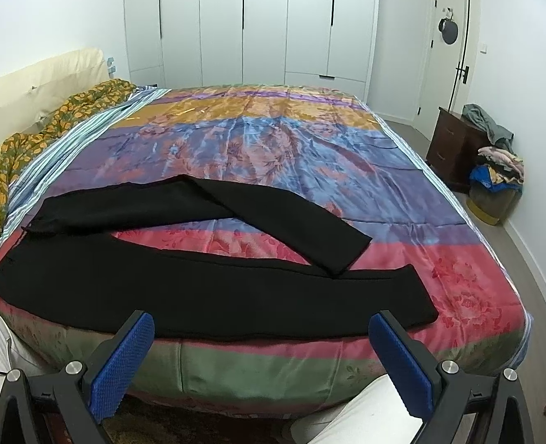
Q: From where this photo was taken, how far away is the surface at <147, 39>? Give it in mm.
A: The surface at <147, 39> sits about 1745 mm away.
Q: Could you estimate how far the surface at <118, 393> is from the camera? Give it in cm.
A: Close to 6.1 cm.
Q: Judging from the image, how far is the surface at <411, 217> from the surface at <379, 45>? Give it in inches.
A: About 100.8 in, straight-line.
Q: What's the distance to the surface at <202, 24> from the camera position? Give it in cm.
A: About 172.1 cm from the camera.
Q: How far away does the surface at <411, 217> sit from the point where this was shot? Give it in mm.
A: About 531 mm.
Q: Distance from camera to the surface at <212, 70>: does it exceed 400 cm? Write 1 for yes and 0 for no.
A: 0
